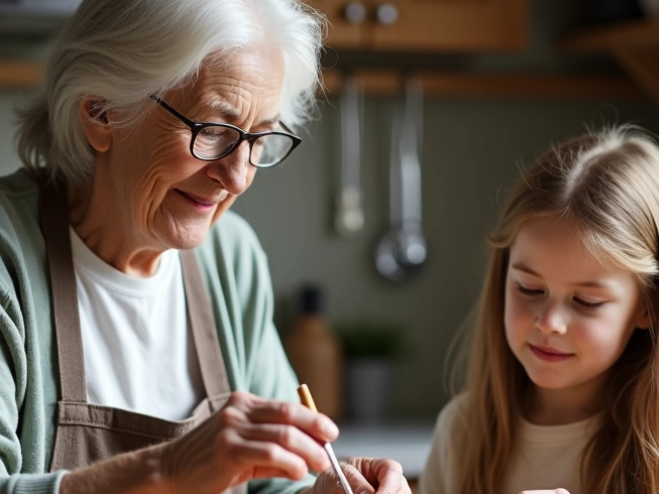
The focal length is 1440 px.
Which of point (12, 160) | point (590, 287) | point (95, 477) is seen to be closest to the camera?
point (95, 477)

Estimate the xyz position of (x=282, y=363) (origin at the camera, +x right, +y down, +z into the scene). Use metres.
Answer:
(-0.06, 0.15, 1.90)

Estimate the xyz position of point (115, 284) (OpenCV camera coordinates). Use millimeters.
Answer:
(-251, 45, 1700)

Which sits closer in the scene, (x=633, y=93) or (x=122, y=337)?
(x=122, y=337)

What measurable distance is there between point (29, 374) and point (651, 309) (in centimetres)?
73

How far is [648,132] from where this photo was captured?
3.61 meters

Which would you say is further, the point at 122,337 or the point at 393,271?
the point at 393,271

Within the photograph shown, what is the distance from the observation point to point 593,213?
1689 millimetres

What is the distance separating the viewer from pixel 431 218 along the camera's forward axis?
11.4 ft

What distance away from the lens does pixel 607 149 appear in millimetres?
1818

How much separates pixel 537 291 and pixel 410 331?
5.73 feet

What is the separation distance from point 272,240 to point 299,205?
104 millimetres

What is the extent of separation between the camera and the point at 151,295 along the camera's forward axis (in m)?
1.73

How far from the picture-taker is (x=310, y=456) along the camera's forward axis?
47.9 inches

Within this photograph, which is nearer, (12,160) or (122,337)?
(122,337)

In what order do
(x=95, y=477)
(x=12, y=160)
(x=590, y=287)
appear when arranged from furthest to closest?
1. (x=12, y=160)
2. (x=590, y=287)
3. (x=95, y=477)

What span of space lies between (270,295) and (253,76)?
14.1 inches

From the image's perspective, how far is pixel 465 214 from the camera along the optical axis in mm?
3498

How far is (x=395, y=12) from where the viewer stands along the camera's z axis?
309cm

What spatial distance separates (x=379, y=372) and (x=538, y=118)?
77 centimetres

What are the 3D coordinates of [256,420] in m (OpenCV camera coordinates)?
(-0.06, 0.15, 1.23)

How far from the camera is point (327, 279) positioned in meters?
3.39

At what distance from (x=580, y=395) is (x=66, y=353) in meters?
0.64
